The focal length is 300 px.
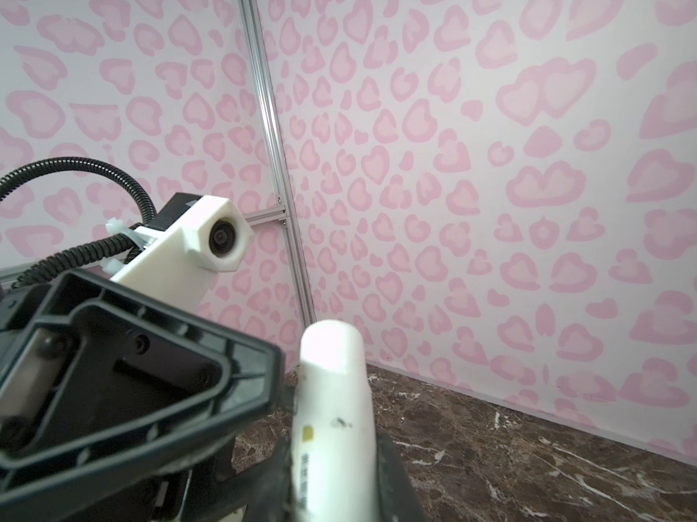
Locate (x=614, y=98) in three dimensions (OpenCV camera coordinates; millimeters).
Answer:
(354, -205, 427)

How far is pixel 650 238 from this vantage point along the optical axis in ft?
1.435

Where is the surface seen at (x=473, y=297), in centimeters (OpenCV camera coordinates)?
(24.1, 6.7, 60.9)

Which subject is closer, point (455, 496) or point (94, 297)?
point (94, 297)

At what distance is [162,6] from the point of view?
0.623 m

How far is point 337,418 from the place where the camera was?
0.083m

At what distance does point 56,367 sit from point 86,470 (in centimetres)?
3.6

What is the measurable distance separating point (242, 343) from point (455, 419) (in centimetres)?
59.2

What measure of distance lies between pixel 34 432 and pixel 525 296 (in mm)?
614

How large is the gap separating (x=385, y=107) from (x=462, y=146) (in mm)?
180

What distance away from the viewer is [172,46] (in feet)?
2.101

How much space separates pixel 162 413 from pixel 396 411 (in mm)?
603

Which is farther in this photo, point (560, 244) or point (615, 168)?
point (560, 244)

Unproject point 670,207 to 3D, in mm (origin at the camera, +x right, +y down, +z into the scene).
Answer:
(415, -65, 419)

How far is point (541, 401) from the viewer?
574mm

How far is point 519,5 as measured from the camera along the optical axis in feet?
1.529

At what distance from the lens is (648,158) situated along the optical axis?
421 mm

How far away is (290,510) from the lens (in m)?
0.072

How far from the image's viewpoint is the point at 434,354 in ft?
2.277

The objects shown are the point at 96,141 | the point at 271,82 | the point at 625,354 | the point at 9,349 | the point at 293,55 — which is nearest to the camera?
the point at 9,349

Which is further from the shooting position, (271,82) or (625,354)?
(271,82)

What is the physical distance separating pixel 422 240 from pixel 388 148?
19.4 centimetres

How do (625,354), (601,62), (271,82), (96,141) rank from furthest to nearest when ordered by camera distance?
1. (271,82)
2. (96,141)
3. (625,354)
4. (601,62)
